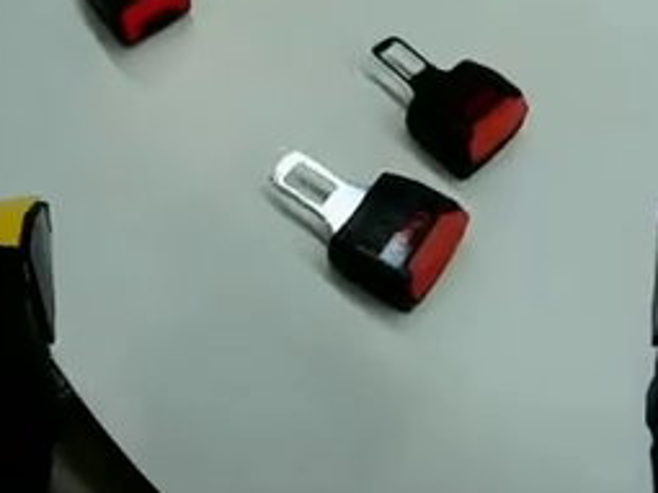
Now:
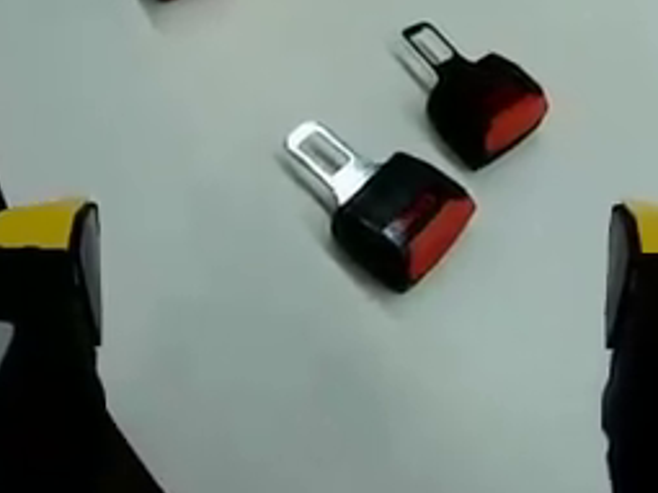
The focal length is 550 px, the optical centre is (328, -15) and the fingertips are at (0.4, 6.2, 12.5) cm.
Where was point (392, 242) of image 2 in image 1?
[390, 265]
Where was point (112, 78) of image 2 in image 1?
[87, 129]
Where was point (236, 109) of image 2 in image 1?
[215, 145]
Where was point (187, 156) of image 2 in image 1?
[172, 199]
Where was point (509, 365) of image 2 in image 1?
[526, 369]
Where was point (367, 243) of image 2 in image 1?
[366, 268]
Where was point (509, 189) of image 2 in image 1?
[499, 195]
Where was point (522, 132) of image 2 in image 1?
[505, 136]
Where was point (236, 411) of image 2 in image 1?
[257, 447]
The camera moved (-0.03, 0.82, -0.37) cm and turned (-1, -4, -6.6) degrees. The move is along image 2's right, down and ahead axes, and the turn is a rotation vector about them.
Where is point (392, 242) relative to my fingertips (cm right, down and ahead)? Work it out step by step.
Match in image 1: (390, 265)
Lens distortion: too large to triangulate
Depth ~ 20.8 cm
Right of the camera ~ 2.6 cm
Down from the camera ~ 10.6 cm
Offset = (right, down, depth) - fingertips = (2.6, 10.6, 20.8) - (0.4, 6.2, 12.5) = (2.2, 4.4, 8.3) cm
If I closed now, would that point be between the fingertips? no
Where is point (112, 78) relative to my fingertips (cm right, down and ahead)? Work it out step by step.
Match in image 1: (87, 129)
Lens distortion: too large to triangulate
Depth ~ 28.8 cm
Right of the camera ~ -12.1 cm
Down from the camera ~ 5.2 cm
Offset = (right, down, depth) - fingertips = (-12.1, 5.2, 28.8) - (0.4, 6.2, 12.5) = (-12.5, -1.0, 16.3) cm
If I closed now, would that point be between the fingertips? no
